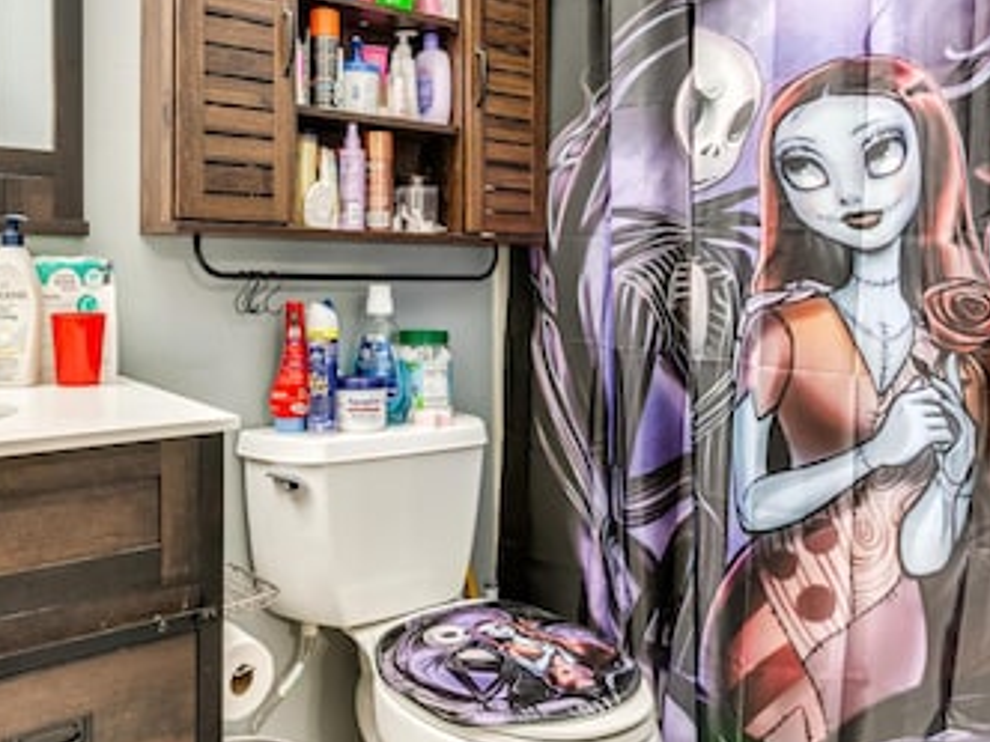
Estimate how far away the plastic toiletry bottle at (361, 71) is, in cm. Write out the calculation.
Edge pixels: (360, 39), (353, 111)
Actual size ≈ 13.2 cm
Size in pixels = √((360 - 353)² + (111 - 39)²) = 72 px
Focal length ≈ 910 px
Distance from the camera = focal length · actual size / size in pixels = 910 · 13.2 / 72 = 166.8 cm
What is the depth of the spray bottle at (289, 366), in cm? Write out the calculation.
Edge pixels: (297, 300), (286, 430)
Actual size ≈ 23.1 cm
Size in pixels = √((297 - 286)² + (430 - 300)²) = 130 px
Distance from the camera = focal length · actual size / size in pixels = 910 · 23.1 / 130 = 161.7 cm
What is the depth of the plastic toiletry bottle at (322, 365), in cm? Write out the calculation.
Edge pixels: (323, 299), (323, 431)
Actual size ≈ 23.6 cm
Size in pixels = 431 - 299 = 132 px
Distance from the camera = focal length · actual size / size in pixels = 910 · 23.6 / 132 = 162.7 cm
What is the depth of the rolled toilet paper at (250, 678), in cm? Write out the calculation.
Edge pixels: (237, 623), (237, 723)
Actual size ≈ 14.4 cm
Size in pixels = 723 - 623 = 100 px
Distance from the camera = focal length · actual size / size in pixels = 910 · 14.4 / 100 = 131.0 cm
